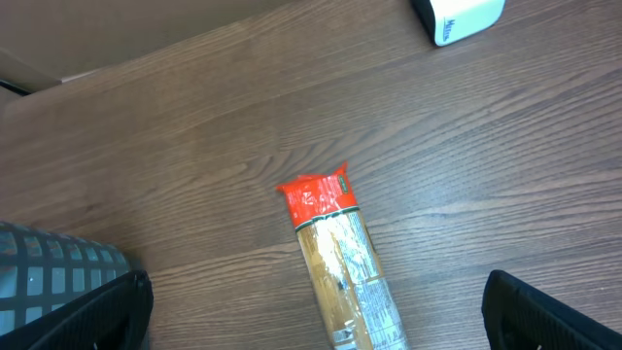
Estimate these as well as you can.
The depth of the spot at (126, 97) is 54.0 cm.
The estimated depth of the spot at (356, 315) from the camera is 32.8 cm.
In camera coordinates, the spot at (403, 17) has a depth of 45.9 cm.
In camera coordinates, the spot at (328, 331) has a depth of 34.4 cm.
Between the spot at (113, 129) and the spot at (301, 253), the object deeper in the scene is the spot at (113, 129).
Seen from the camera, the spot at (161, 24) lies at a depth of 54.3 cm.
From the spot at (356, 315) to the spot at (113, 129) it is 48.4 cm.
